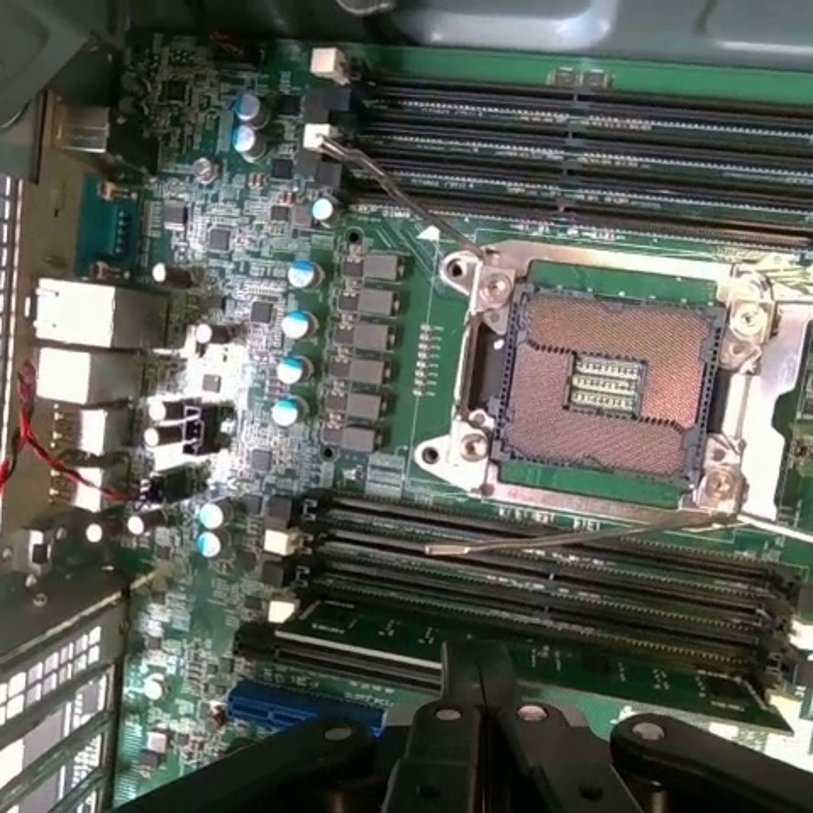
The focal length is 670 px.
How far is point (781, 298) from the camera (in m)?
0.18
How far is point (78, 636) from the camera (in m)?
0.20
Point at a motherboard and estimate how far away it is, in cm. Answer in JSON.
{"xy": [605, 331], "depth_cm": 19.3}
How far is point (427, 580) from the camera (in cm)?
20.6
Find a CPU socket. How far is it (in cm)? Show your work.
Location: (608, 402)
Edges: (462, 361), (772, 405)
Span in pixels = sqrt((772 - 462)^2 + (405 - 361)^2) = 313 px
True span ≈ 8.6 cm
Distance from the camera = focal length * true span / span in pixels = 670 * 8.6 / 313 = 18.4 cm
